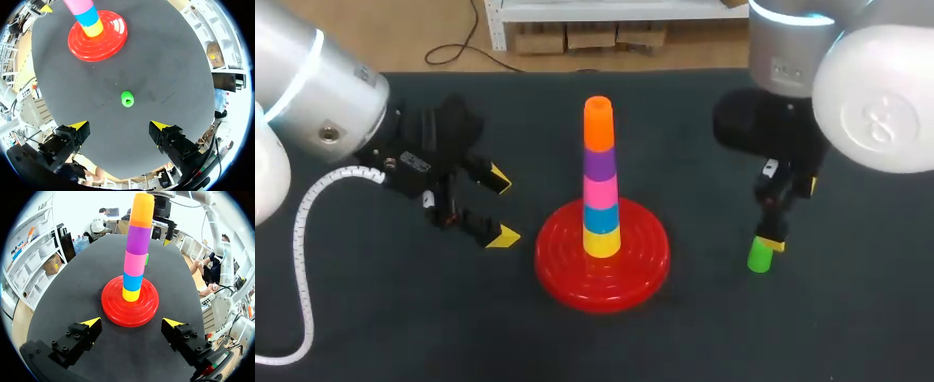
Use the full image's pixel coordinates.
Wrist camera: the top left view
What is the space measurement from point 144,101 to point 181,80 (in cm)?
13.4

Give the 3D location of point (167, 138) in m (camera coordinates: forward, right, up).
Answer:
(0.063, 0.043, -0.043)

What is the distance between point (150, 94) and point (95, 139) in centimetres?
22.5

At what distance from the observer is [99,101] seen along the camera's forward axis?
0.728 feet

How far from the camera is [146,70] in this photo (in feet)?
0.68

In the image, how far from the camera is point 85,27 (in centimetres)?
12.8

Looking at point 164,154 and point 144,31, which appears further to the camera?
point 164,154

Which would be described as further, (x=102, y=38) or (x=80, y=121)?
(x=80, y=121)

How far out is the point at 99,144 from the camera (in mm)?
246

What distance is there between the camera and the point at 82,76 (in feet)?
0.69

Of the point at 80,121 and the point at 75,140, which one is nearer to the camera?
the point at 75,140

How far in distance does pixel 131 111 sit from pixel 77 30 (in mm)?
285

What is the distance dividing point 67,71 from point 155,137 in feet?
0.88

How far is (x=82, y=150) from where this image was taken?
0.837 ft

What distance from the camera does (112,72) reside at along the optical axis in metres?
0.21

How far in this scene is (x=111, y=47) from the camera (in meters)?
0.18

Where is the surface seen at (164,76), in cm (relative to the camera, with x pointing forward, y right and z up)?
(20.9, 11.8, 4.5)

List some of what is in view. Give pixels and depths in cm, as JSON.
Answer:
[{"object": "green cylinder", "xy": [126, 99], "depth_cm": 16.8}]
